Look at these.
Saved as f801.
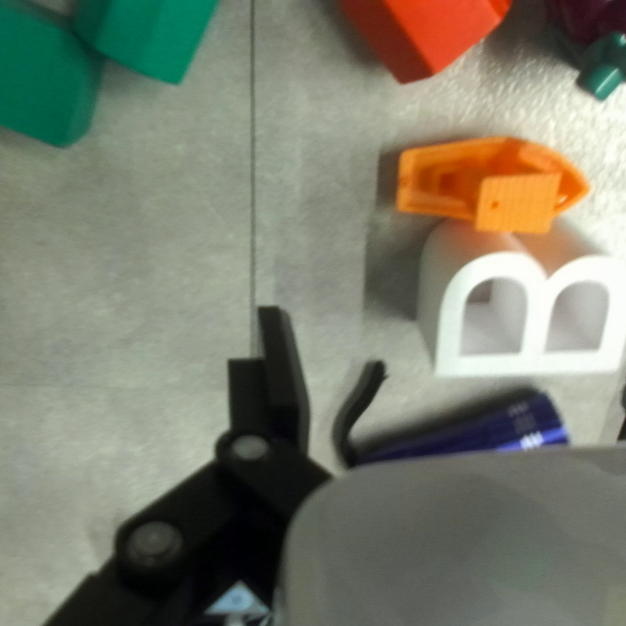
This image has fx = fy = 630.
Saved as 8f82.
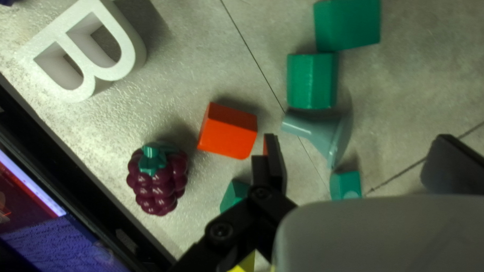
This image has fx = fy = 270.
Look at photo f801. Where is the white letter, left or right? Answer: right
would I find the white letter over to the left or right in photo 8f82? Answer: left
